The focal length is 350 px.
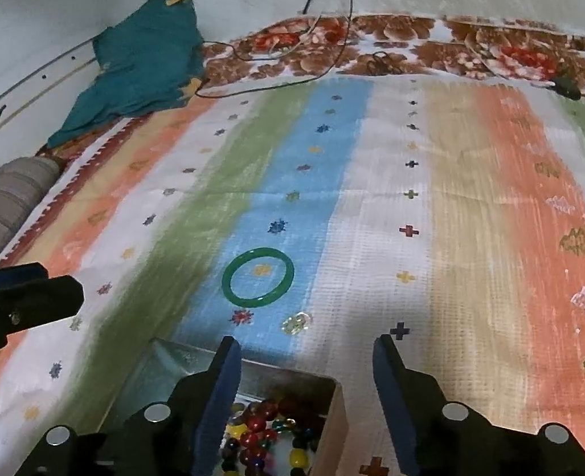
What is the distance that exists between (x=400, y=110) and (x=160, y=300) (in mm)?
468

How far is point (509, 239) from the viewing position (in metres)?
0.302

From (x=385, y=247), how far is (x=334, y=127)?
0.902ft

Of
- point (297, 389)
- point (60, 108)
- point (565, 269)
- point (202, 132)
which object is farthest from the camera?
point (60, 108)

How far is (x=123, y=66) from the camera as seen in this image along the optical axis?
2.743 ft

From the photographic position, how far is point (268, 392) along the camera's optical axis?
0.228m

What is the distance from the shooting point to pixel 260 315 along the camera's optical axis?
309 millimetres

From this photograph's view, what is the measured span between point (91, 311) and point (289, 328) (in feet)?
0.753

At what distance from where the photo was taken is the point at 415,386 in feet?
0.277

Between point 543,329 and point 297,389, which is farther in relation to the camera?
point 543,329

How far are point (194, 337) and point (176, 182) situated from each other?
284mm

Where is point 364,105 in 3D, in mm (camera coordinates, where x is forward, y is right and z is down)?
(576, 123, -233)

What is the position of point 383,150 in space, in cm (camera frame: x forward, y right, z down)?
(45.4, 12.2, -11.9)

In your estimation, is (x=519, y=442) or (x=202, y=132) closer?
(x=519, y=442)

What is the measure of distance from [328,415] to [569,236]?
0.314 m

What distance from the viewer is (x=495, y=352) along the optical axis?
0.229 metres

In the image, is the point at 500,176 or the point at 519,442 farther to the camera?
the point at 500,176

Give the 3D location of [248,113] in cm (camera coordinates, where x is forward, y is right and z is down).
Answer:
(64.1, -8.6, -24.0)

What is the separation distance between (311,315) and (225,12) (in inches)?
41.63

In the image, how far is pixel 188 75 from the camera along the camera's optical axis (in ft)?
2.802

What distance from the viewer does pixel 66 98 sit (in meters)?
0.949

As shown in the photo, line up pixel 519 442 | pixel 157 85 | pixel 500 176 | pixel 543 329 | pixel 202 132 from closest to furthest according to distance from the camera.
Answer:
pixel 519 442 < pixel 543 329 < pixel 500 176 < pixel 202 132 < pixel 157 85

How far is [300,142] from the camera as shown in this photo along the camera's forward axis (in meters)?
0.518
